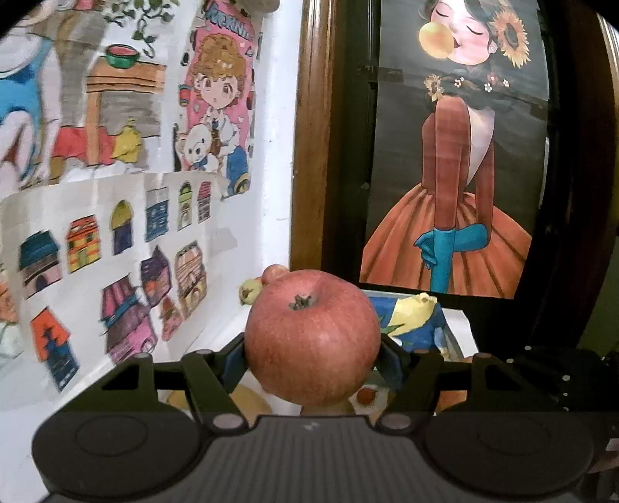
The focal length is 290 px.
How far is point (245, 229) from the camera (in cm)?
58.7
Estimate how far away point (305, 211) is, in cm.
66.5
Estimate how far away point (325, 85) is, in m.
0.547
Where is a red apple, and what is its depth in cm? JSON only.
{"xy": [312, 337], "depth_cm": 10.8}
